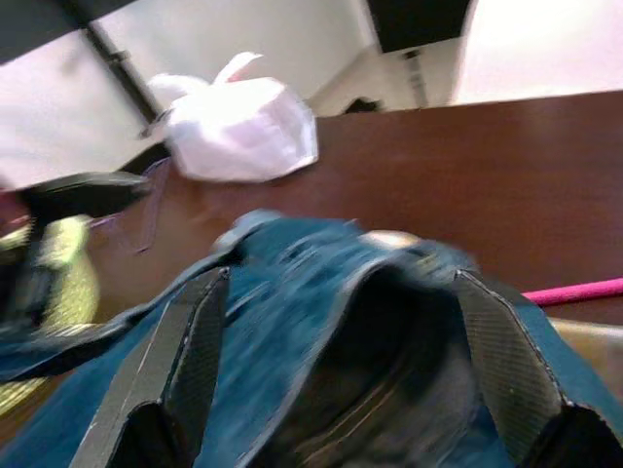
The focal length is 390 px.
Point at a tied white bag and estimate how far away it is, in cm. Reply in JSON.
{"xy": [247, 131], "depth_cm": 51.9}
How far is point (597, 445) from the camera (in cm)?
6.3
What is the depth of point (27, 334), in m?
0.18
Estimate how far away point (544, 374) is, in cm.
6.9
